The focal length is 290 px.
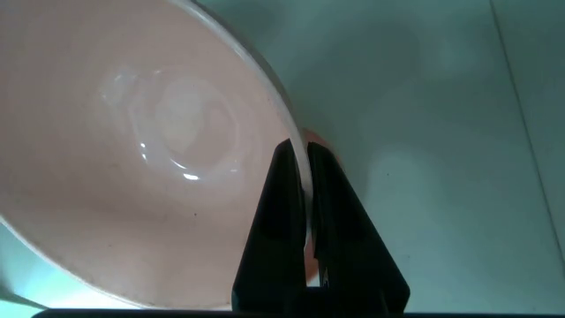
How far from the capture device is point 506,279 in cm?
20.6

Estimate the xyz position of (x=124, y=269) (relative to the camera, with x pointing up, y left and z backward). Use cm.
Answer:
(-6.2, 8.7, -16.2)

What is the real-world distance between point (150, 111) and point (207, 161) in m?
0.04

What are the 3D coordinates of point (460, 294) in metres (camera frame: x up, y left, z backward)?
(-0.095, -0.127, -0.203)

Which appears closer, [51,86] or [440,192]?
[51,86]

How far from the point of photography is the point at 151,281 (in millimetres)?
160

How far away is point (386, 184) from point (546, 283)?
0.410ft

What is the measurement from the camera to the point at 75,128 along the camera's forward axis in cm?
16.6

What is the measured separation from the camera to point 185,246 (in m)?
0.17

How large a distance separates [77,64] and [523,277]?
0.31m

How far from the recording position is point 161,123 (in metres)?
0.17

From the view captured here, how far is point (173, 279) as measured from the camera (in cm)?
16.0

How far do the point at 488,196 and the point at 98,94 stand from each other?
11.52 inches

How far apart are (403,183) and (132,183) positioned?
21.5cm

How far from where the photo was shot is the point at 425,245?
0.23m

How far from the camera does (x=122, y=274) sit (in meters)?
0.16

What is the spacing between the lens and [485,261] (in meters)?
0.21

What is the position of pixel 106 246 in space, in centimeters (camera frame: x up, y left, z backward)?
(-5.0, 10.0, -16.6)

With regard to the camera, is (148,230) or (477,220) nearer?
(148,230)

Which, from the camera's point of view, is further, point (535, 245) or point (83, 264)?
point (535, 245)

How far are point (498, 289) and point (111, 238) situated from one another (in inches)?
10.14
